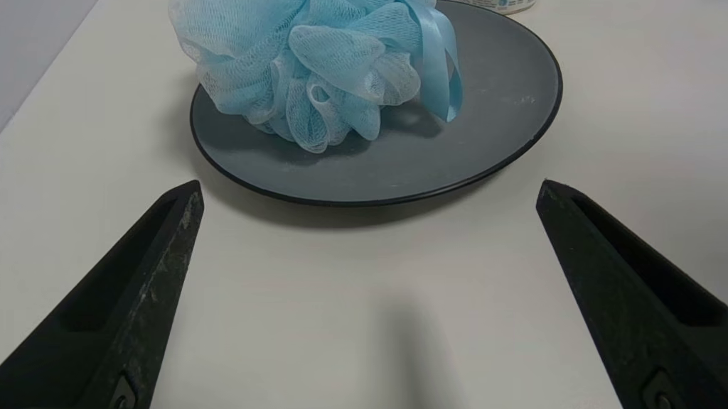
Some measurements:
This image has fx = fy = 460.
Relative to the camera, the pouf located at (312,45) sits at a depth of 20.7 cm.
The z-distance from the camera to pixel (500,329) is 19.4 cm.
The plate located at (490,109) appears at a camera distance of 27.4 cm.
Seen from the camera, pixel (370,297) lies at a depth of 20.9 cm.
The distance between the camera and pixel (563,206) comes out to 11.2 cm.
Along the camera's viewing axis, pixel (667,46) is 32.0 cm out.
From where the picture was taken, pixel (550,347) is about 18.7 cm away.
In camera coordinates, pixel (307,266) has a depth of 22.3 cm.
